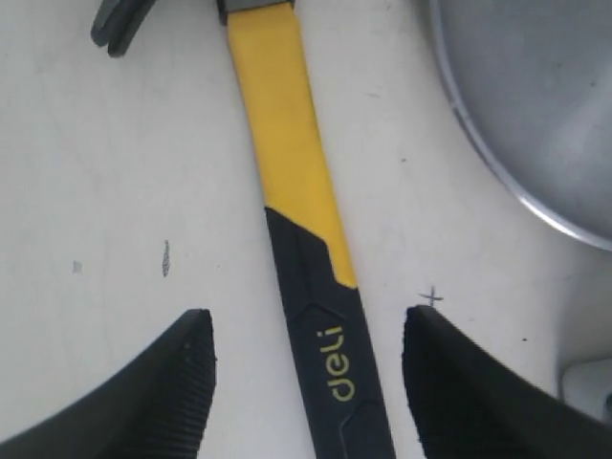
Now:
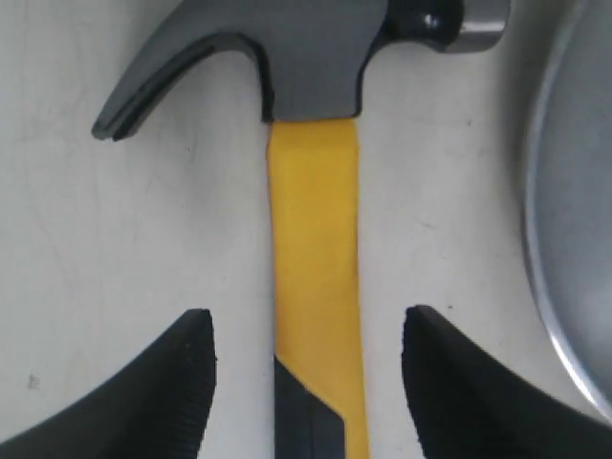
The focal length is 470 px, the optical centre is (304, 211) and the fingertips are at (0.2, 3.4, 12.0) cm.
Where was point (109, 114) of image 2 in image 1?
[104, 15]
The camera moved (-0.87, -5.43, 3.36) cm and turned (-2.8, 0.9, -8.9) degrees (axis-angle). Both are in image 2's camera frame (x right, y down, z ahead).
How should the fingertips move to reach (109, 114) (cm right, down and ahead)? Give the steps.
In image 1: (104, 15)
Lens distortion: small
With the camera's turn undone = (104, 15) rotated by (2.8, -0.9, 8.9) degrees = (126, -44)
Disparity in y = -44 - 114 = -158 px
Pixels from centre = -44 - 211 = -255 px
Depth = (focal length * move down - pixels from centre * move ahead) / disparity = (470 * (-5.43) - (-255) * 3.36) / (-158) = (-2552.1 - (-856.8)) / (-158) = -1695.3 / (-158) = 10.7 cm
Right of the camera = (x - centre x) * depth / focal length = (109 - 304) * 10.7 / 470 = -4.4 cm
Down from the camera = (y - centre y) * depth / focal length = (114 - 211) * 10.7 / 470 = -2.2 cm
Offset = (right, down, depth) - fingertips = (-4.4, -2.2, 10.7) - (0.2, 3.4, 12.0) = (-4.6, -5.6, -1.3) cm
Between the fingers? no
